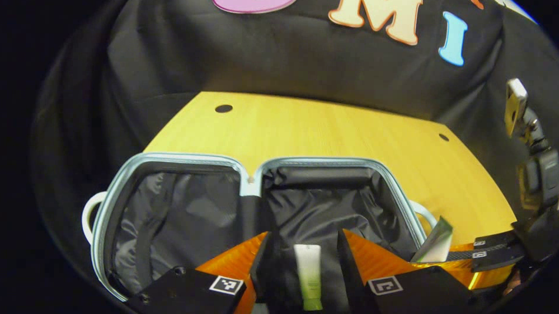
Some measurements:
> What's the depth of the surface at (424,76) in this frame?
Roughly 49.3cm.
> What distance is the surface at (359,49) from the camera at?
Roughly 47.3cm.
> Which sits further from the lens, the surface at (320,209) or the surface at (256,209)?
The surface at (320,209).
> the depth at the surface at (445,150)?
Roughly 51.1cm.
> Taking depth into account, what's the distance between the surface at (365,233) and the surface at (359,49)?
Roughly 59.3cm.
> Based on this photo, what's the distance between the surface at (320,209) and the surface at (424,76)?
Roughly 68.0cm.
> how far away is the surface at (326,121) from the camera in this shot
Roughly 56.0cm.
